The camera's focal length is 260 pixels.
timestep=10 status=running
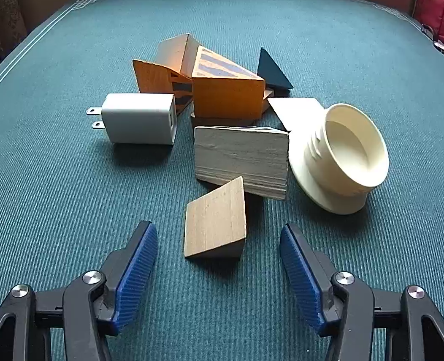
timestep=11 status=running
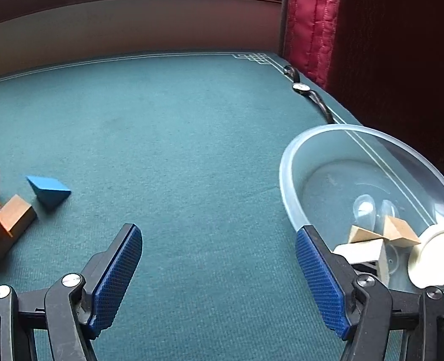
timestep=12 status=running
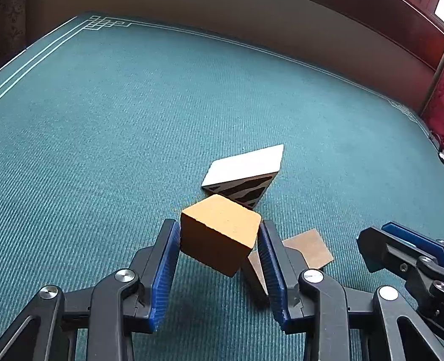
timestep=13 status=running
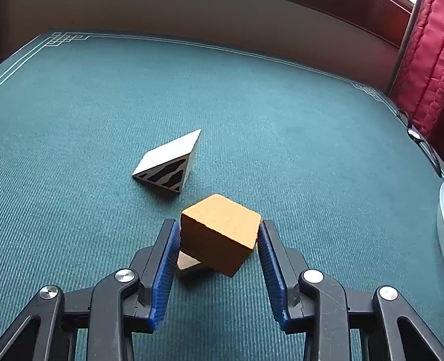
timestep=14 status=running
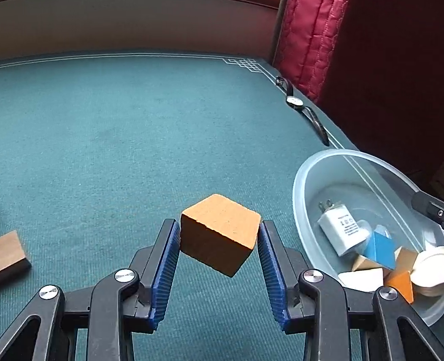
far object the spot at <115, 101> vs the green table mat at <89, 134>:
the spot at <115, 101>
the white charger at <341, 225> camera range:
224 mm
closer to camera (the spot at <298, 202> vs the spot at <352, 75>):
the spot at <298, 202>
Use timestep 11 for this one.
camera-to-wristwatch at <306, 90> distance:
405 mm
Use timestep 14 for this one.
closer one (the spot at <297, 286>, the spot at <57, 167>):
the spot at <297, 286>
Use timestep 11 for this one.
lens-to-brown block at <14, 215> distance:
168 mm
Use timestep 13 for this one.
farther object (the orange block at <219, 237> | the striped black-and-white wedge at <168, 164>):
the striped black-and-white wedge
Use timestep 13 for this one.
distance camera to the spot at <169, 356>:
117 mm
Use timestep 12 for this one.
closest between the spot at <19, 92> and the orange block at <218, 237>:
the orange block at <218, 237>
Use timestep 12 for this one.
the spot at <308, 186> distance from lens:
218 mm
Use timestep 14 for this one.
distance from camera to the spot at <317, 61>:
419 mm
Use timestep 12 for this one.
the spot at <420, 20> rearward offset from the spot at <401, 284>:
226 mm
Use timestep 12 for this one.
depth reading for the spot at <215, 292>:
139 mm
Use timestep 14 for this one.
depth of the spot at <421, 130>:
689 mm
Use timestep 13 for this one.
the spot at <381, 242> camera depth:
206 mm
